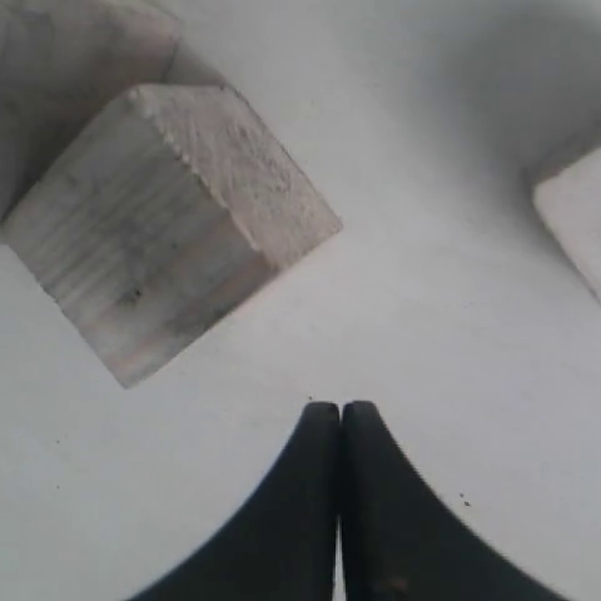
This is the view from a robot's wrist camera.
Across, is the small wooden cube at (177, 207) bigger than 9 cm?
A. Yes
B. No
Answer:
B. No
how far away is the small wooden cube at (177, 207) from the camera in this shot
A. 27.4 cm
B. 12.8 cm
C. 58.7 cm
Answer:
B. 12.8 cm
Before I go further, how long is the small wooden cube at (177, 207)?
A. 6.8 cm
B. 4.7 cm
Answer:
A. 6.8 cm
